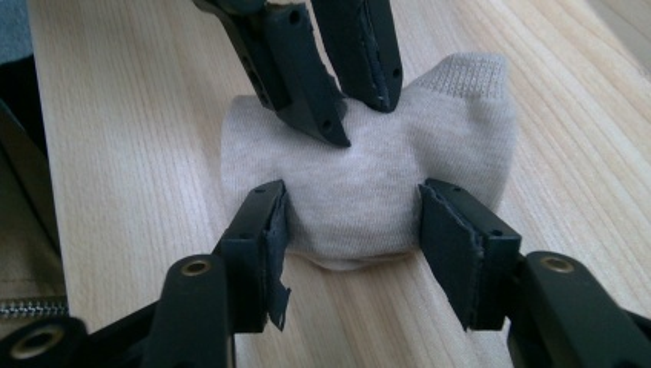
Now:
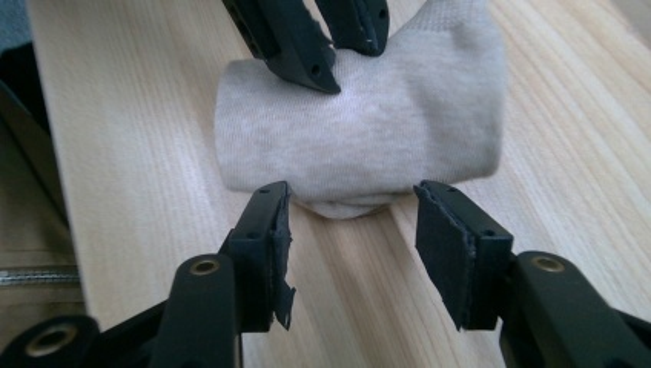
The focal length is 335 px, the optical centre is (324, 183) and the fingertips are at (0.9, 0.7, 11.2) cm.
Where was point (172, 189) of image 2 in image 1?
[172, 221]
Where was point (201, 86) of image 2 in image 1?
[208, 114]
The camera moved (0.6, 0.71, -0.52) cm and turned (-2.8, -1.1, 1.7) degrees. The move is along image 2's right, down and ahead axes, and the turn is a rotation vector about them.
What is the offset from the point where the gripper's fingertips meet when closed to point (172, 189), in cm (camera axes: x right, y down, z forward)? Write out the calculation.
In image 1: (172, 221)
Lens distortion: small
Corrected for the turn = (172, 221) rotated by (2.8, 1.1, -1.7) degrees = (181, 209)
Shift in y = 209 - 189 = 20 px
Pixels from centre = 209 - 183 = 26 px
Depth = (focal length * move down - pixels from centre * move ahead) / shift = (335 * 0.71 - 26 * (-0.52)) / 20 = (237.85 - (-13.52)) / 20 = 251.37 / 20 = 12.6 cm
Right of the camera = (x - centre x) * depth / focal length = (172 - 324) * 12.6 / 335 = -5.7 cm
Down from the camera = (y - centre y) * depth / focal length = (189 - 183) * 12.6 / 335 = 0.2 cm
Offset = (right, down, depth) - fingertips = (-5.7, 0.2, 12.6) - (0.9, 0.7, 11.2) = (-6.6, -0.5, 1.4) cm
Between the fingers? no
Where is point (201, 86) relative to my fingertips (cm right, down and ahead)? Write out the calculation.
In image 1: (208, 114)
Lens distortion: small
Corrected for the turn = (208, 114) rotated by (2.8, 1.1, -1.7) degrees = (212, 101)
Shift in y = 101 - 86 = 15 px
Pixels from centre = 101 - 183 = -82 px
Depth = (focal length * move down - pixels from centre * move ahead) / shift = (335 * 0.71 - (-82) * (-0.52)) / 15 = (237.85 - 42.64) / 15 = 195.21 / 15 = 13.0 cm
Right of the camera = (x - centre x) * depth / focal length = (201 - 324) * 13.0 / 335 = -4.8 cm
Down from the camera = (y - centre y) * depth / focal length = (86 - 183) * 13.0 / 335 = -3.8 cm
Offset = (right, down, depth) - fingertips = (-4.8, -3.8, 13.0) - (0.9, 0.7, 11.2) = (-5.7, -4.5, 1.8) cm
Between the fingers? no
